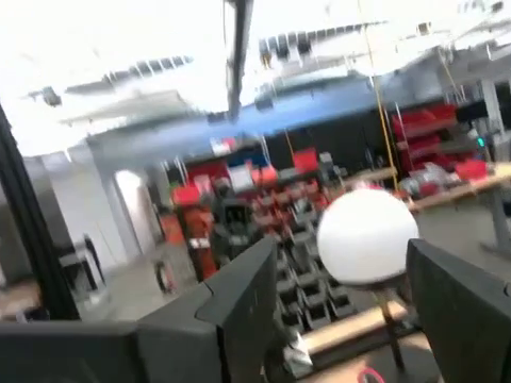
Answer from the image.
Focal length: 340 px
<question>Does the white globe fit in 80 millimetres of space side to side? Reply YES or NO.</question>
<answer>NO.</answer>
